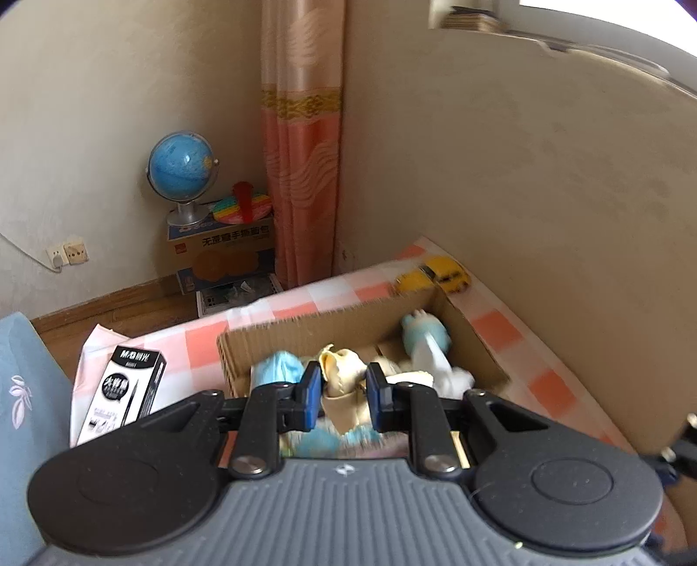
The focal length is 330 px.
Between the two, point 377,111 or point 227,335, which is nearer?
point 227,335

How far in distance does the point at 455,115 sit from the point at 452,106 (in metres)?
0.015

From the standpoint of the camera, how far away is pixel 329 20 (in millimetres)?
517

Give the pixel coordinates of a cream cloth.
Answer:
(342, 375)

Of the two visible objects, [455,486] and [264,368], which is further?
[264,368]

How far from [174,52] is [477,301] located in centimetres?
105.4

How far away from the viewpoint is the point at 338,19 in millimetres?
526

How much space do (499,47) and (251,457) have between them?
0.476 m

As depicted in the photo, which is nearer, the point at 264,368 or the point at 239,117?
the point at 264,368

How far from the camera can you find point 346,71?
0.624 m

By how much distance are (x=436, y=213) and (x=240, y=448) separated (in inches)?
20.57

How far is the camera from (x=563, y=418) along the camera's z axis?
0.938 ft

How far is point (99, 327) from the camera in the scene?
0.380 metres

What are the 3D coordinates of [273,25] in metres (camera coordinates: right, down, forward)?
(-0.164, -0.614, 0.542)

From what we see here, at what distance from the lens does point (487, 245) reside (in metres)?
0.440

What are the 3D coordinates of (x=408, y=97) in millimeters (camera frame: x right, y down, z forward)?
(112, -343, 488)

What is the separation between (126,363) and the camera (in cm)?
29.1

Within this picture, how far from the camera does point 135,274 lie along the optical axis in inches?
41.94
